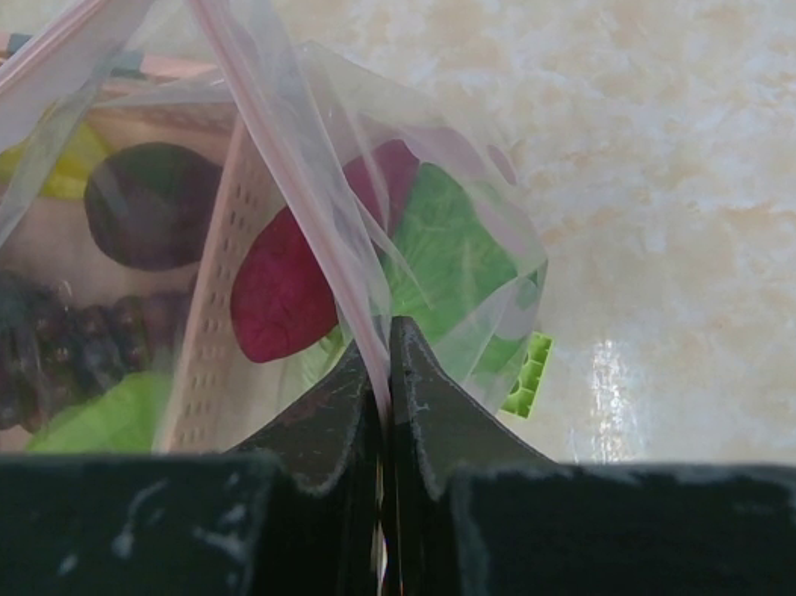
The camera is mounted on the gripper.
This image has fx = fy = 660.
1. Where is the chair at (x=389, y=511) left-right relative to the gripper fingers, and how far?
There isn't a chair in this view.
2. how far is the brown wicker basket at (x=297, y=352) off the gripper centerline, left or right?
I can't spot any brown wicker basket.
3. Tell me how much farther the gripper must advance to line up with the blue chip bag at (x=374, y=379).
I can't tell, because I don't see any blue chip bag.
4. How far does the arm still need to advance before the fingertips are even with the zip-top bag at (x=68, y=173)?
19.1 cm.
